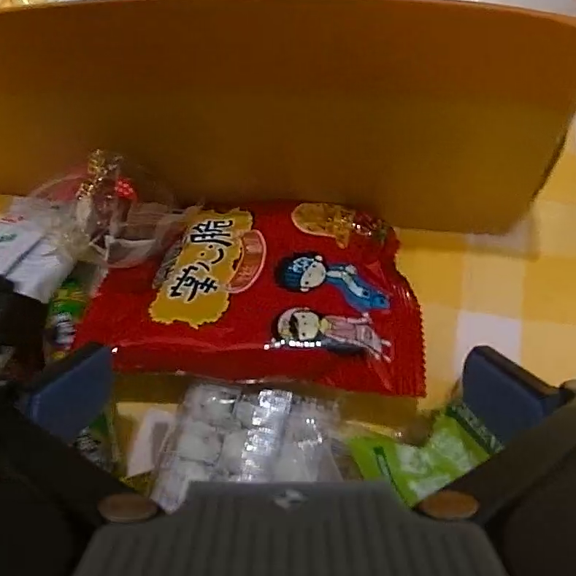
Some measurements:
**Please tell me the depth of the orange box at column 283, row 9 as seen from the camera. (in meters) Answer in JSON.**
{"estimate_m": 0.144}

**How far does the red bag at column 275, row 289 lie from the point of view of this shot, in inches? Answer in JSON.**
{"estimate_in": 7.3}

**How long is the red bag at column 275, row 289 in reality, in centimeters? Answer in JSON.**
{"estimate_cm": 11.2}

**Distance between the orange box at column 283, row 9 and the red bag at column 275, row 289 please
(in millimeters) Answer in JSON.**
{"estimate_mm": 91}

